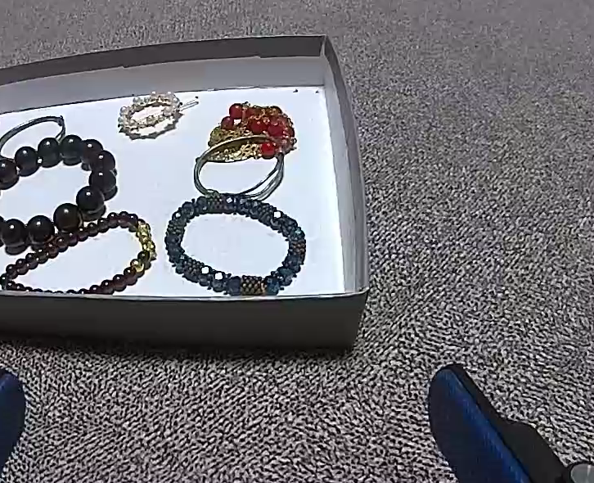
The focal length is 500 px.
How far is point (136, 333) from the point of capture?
7.13 inches

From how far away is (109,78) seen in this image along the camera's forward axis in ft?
1.00

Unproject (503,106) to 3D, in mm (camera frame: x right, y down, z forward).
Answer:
(139, -87, 306)

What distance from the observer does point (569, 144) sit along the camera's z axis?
280mm

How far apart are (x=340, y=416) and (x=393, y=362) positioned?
0.03 m

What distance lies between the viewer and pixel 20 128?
0.30m

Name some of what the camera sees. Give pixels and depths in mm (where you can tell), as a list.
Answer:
- red bead ornament (257,129): 276 mm
- blanket (555,191): 251 mm
- tray (97,318): 173 mm
- blue braided bracelet (238,246)

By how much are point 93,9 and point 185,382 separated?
412 mm

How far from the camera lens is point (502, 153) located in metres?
0.27

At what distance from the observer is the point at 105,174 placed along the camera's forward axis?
246 millimetres

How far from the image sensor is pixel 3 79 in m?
0.30

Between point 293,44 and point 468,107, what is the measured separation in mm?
118

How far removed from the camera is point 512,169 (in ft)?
0.86

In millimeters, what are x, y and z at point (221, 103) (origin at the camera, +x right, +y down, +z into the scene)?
(-46, -86, 304)

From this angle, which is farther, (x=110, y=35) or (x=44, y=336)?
(x=110, y=35)

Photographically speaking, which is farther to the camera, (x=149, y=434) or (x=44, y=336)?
(x=44, y=336)

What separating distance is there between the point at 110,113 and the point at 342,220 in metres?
0.17

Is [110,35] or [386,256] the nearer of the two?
[386,256]
